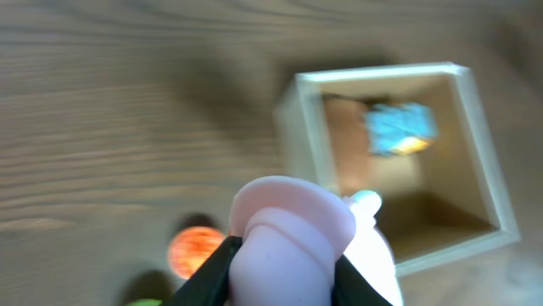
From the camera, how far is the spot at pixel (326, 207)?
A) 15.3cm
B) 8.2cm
B
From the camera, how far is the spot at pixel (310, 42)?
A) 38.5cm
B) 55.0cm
A
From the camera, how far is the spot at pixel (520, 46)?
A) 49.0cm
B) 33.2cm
A
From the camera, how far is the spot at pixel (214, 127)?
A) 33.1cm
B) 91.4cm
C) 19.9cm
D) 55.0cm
A
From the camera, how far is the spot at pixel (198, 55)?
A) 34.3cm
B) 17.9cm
A
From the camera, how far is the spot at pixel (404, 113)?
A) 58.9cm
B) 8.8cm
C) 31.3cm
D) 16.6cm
C
